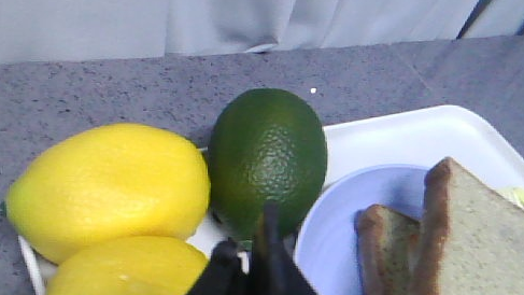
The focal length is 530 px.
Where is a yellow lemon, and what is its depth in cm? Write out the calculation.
Pixel: (117, 180)
Edges: (6, 208), (205, 170)
Apparent size = √((205 - 6)² + (208 - 170)²) = 203 px
Real size ≈ 8.3 cm
Depth = focal length · real size / apparent size = 530 · 8.3 / 203 = 21.7 cm
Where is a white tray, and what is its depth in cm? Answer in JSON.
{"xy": [425, 135], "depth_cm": 42.4}
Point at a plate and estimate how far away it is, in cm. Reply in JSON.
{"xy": [325, 253], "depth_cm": 30.0}
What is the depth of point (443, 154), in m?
0.42
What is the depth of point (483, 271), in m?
0.24
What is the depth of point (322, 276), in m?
0.29
